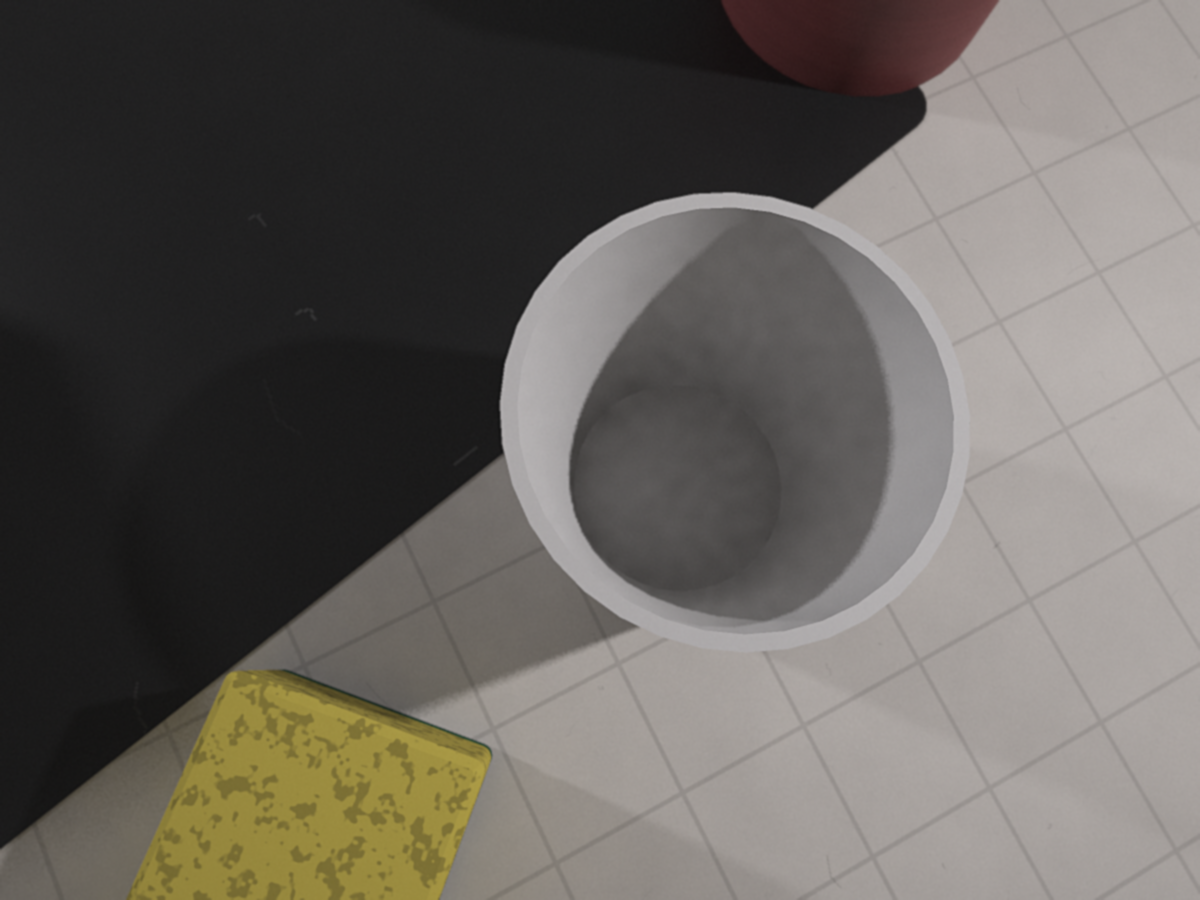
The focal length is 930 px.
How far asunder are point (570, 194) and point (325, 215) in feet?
0.221

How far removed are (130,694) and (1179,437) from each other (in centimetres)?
28.1

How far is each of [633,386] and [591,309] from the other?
52 mm

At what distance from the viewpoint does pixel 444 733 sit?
0.215 metres

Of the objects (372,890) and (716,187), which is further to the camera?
(716,187)

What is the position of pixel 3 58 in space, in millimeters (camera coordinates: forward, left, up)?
(258, 165, 108)

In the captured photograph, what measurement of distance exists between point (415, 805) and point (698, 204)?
0.428 ft

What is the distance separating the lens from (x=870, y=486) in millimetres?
195

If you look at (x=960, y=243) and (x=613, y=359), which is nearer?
(x=613, y=359)

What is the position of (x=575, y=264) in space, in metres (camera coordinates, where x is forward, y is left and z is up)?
(0.172, 0.005, 0.034)

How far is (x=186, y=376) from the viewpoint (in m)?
0.241

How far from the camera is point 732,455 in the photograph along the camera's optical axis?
242 millimetres

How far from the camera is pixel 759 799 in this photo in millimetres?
227

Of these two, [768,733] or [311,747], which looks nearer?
[311,747]

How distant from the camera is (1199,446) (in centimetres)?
25.5

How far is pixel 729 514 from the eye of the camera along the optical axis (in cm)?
23.8

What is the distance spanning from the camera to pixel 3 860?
0.701ft

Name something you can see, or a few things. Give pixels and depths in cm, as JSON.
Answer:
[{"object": "cup", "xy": [735, 422], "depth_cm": 24.4}]
